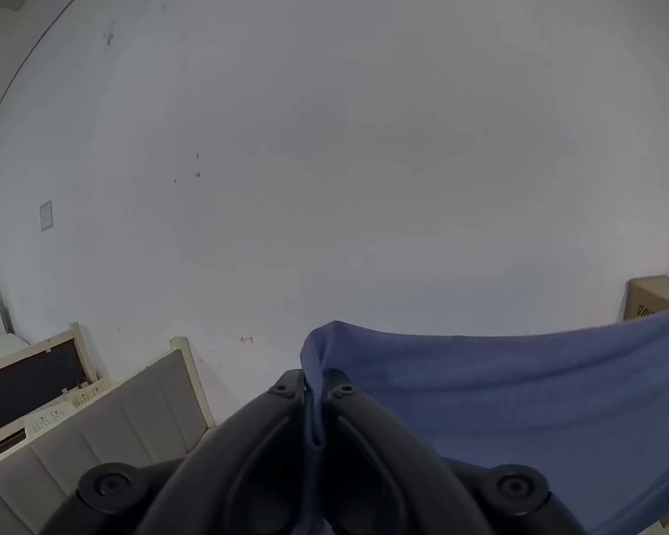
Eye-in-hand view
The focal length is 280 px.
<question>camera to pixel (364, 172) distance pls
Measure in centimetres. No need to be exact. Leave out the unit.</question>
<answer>69</answer>
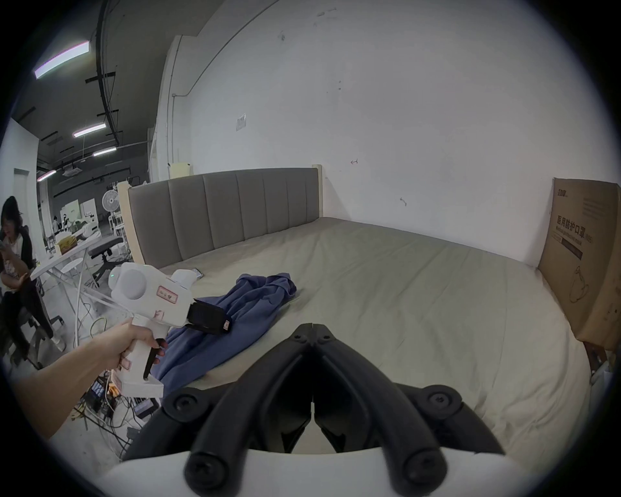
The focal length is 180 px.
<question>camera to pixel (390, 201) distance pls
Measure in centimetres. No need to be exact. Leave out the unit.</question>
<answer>102</answer>
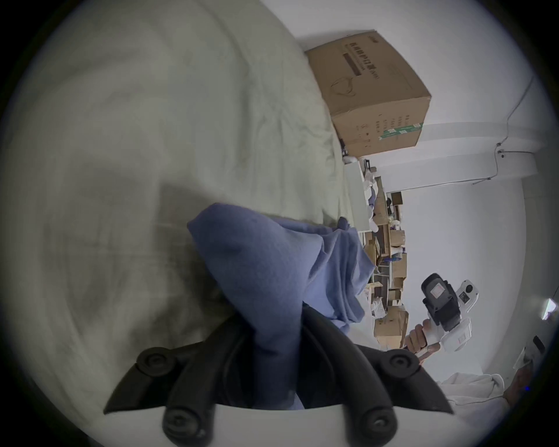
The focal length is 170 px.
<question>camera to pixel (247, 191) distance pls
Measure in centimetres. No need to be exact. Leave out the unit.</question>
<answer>13</answer>
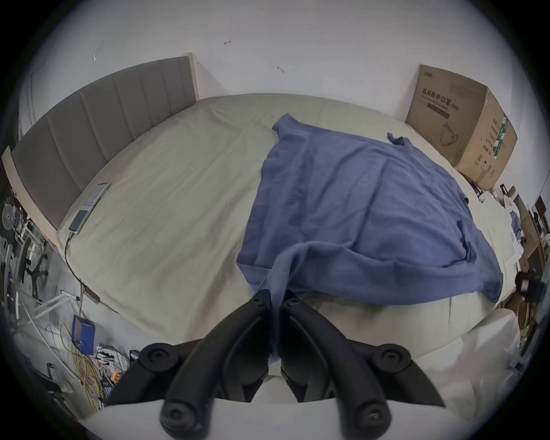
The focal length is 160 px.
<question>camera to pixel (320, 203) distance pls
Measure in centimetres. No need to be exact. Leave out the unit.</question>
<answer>23</answer>
